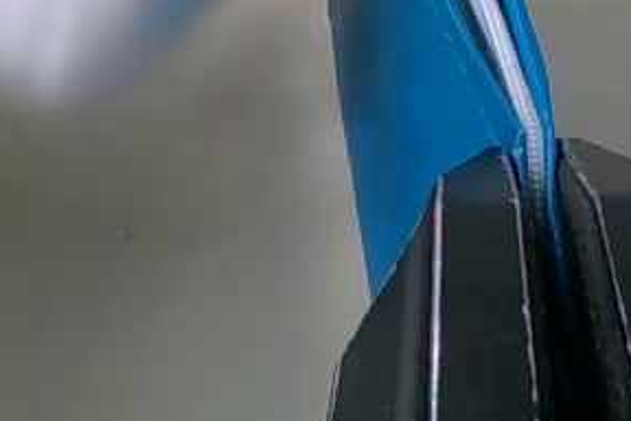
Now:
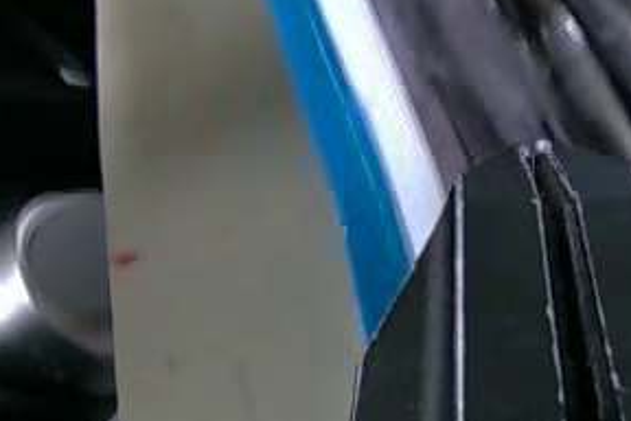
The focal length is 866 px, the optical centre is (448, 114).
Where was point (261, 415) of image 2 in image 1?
out of view
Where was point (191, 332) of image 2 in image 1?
out of view
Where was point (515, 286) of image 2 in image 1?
on the gripper
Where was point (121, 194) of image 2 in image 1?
out of view
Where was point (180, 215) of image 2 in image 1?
out of view
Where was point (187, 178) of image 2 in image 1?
out of view
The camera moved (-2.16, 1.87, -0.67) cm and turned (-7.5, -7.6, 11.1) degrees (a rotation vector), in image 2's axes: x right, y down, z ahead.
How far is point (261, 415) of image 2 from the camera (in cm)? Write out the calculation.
Same point in image 1: out of view, so can't triangulate
Depth by eye ≈ 18.0 cm
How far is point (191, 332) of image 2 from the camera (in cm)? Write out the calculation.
Same point in image 1: out of view, so can't triangulate
Depth by eye ≈ 19.6 cm
